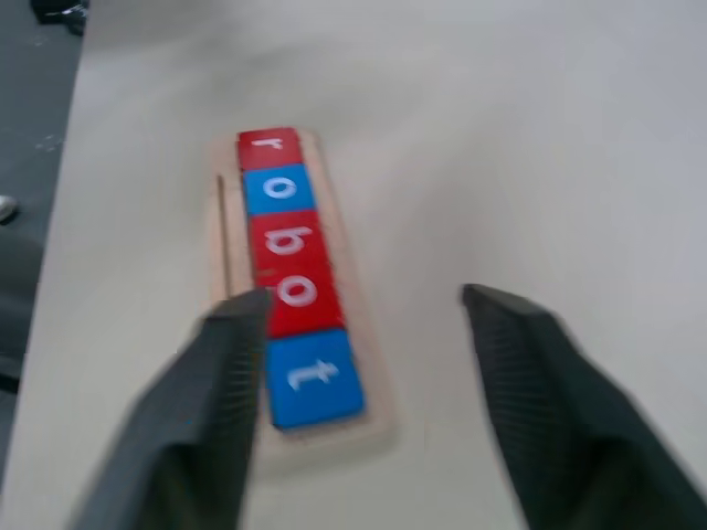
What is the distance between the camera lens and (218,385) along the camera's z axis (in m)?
0.067

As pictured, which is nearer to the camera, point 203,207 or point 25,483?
point 25,483

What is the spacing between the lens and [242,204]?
0.679ft

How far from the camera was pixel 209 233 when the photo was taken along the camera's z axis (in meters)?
0.197

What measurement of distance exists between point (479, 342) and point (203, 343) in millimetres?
55

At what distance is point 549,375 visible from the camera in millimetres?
67

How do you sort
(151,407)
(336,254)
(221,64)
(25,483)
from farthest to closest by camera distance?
(221,64) → (336,254) → (25,483) → (151,407)

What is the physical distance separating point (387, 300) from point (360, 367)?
1.23 inches

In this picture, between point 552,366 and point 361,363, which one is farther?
point 361,363

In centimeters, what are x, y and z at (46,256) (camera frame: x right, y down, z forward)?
(-13.3, -0.3, 19.2)

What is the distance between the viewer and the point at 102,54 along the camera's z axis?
29.2 centimetres

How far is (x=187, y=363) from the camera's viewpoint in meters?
0.071

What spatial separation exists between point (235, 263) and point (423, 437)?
102 mm

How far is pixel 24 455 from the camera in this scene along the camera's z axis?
0.471ft

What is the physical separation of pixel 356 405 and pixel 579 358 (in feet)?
0.301

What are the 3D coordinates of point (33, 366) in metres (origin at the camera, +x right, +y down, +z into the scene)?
(-0.118, 0.038, 0.162)

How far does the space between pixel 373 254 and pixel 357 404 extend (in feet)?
0.232

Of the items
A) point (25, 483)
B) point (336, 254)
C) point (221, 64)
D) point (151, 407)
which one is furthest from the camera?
point (221, 64)

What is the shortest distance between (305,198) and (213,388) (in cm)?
14.3

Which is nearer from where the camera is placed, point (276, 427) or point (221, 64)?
point (276, 427)

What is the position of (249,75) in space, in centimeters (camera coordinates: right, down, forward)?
(-6.2, -12.0, 27.6)

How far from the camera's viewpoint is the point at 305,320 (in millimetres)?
164

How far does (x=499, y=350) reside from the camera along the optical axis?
0.269ft
